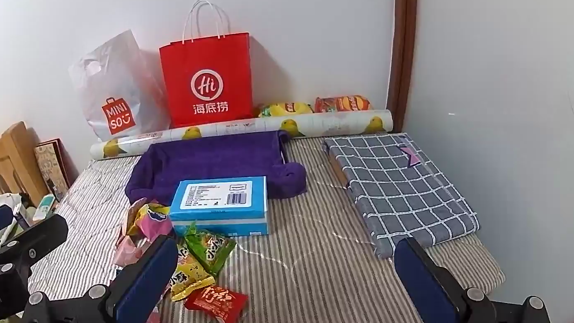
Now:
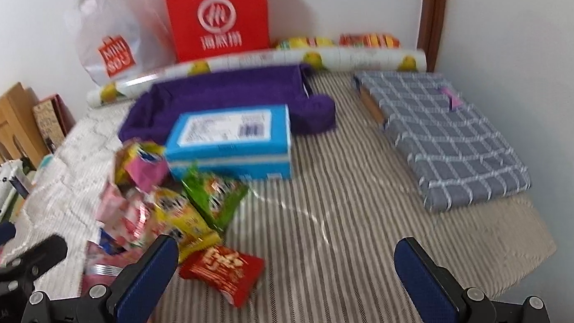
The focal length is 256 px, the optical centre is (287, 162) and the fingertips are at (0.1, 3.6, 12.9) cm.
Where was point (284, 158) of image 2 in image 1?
[262, 220]
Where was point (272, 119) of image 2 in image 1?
[252, 189]
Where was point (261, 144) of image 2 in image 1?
[244, 210]
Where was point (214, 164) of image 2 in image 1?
[208, 224]
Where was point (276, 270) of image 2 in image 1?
[256, 303]
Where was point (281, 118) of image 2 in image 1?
[260, 188]
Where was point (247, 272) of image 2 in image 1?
[235, 304]
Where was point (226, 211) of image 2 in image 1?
[218, 260]
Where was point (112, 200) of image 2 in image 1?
[126, 249]
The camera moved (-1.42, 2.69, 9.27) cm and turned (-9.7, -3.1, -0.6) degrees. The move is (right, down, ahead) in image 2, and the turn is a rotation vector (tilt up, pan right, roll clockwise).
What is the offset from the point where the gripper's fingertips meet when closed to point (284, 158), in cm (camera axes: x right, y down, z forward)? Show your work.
Match in image 1: (262, 220)
Lens distortion: too large to triangulate
Depth by eye: about 29.7 cm
Right of the camera = (x - centre x) * depth / focal length = (284 - 287) * 29.7 / 256 = -0.3 cm
Down from the camera = (y - centre y) * depth / focal length = (158 - 162) * 29.7 / 256 = -0.5 cm
Offset = (right, down, depth) - fingertips = (-0.3, -0.5, 29.7) - (0.1, 3.6, 12.9) = (-0.4, -4.1, 16.8) cm
Between the fingers? no
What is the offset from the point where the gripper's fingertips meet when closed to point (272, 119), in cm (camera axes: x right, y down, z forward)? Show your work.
Match in image 1: (252, 189)
Lens distortion: small
With the camera's turn undone = (252, 189) rotated by (9.7, 3.1, 0.6) degrees = (266, 145)
Disparity in y = 145 - 119 = 26 px
Pixels from centre = 145 - 162 = -17 px
Depth = (focal length * move down - pixels from centre * move ahead) / disparity = (256 * 2.69 - (-17) * 9.27) / 26 = (688.64 - (-157.59)) / 26 = 846.23 / 26 = 32.5 cm
Right of the camera = (x - centre x) * depth / focal length = (272 - 287) * 32.5 / 256 = -1.9 cm
Down from the camera = (y - centre y) * depth / focal length = (119 - 162) * 32.5 / 256 = -5.5 cm
Offset = (right, down, depth) - fingertips = (-1.9, -5.5, 32.5) - (0.1, 3.6, 12.9) = (-2.0, -9.1, 19.6) cm
Between the fingers? no
